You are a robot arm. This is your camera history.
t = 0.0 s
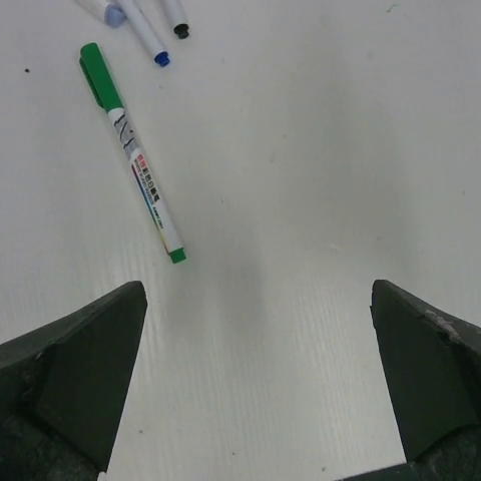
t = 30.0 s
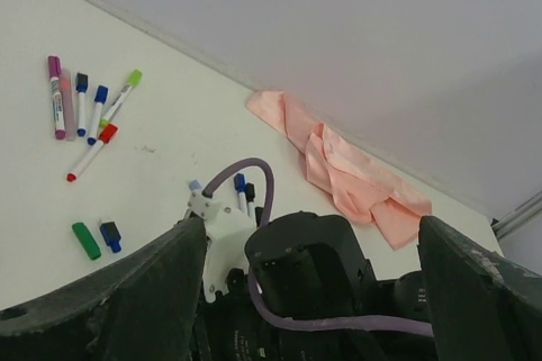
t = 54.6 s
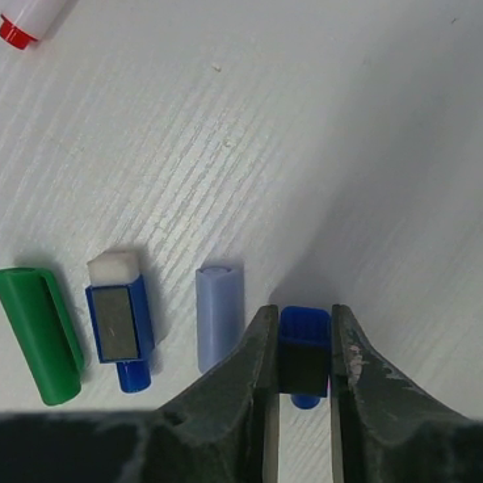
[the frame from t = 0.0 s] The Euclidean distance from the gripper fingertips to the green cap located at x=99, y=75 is 17 cm.
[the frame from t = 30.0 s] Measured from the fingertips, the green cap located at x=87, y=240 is 38 cm away.
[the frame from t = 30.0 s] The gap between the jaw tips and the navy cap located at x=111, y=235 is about 38 cm.
